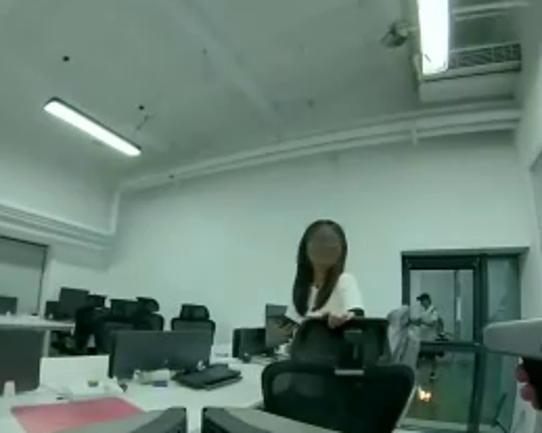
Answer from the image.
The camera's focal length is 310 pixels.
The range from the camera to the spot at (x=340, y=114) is 3.58 meters.
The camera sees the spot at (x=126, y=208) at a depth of 4.58 meters.
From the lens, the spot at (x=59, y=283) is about 3.67 meters away.
